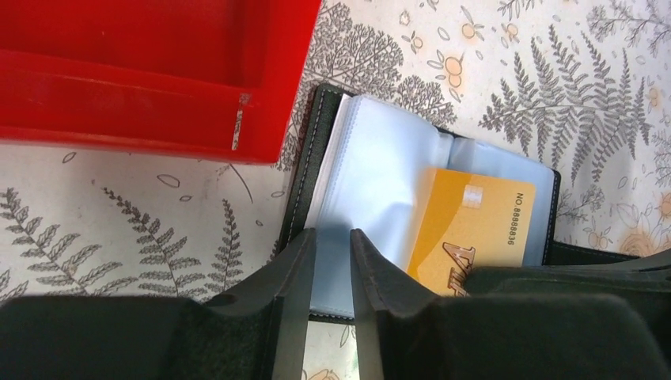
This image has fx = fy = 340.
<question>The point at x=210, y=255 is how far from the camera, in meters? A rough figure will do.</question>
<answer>Approximately 0.14 m.</answer>
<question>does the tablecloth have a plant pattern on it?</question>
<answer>Yes, leaves and ferns.</answer>
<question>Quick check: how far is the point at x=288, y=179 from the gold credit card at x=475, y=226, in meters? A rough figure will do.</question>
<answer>They're about 0.09 m apart.</answer>
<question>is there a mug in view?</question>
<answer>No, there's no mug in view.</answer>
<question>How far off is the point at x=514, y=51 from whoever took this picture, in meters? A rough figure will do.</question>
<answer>Roughly 0.20 m from the viewpoint.</answer>
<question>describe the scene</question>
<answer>A dark gripper is reaching over an open black-edged holder with clear plastic sleeves and a yellow-orange card in it. A red container sits at the upper left. Everything is on a light cloth printed with ferns, leaves and small orange details.</answer>
